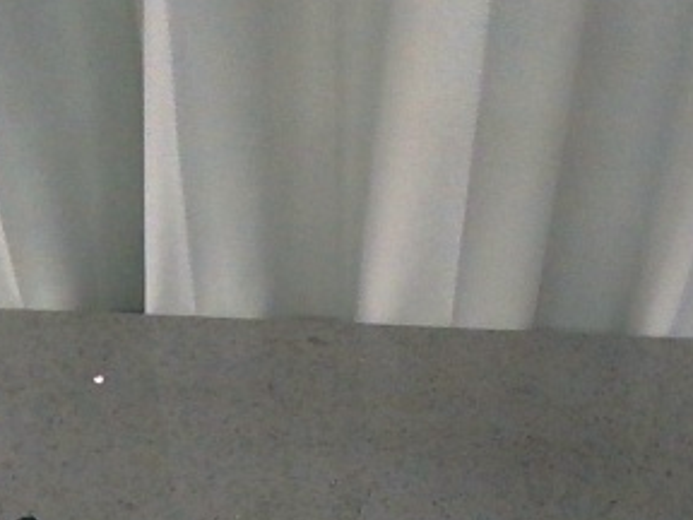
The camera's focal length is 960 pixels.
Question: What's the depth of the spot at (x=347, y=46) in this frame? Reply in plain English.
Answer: 23.7 inches.

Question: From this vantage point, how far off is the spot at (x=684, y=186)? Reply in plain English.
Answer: Roughly 24.4 inches.

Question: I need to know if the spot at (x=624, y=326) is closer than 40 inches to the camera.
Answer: yes

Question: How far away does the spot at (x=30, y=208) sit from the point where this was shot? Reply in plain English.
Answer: Looks like 24.9 inches.

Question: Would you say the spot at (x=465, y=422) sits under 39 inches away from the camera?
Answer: yes

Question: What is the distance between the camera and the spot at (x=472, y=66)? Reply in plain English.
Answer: That's 22.4 inches.

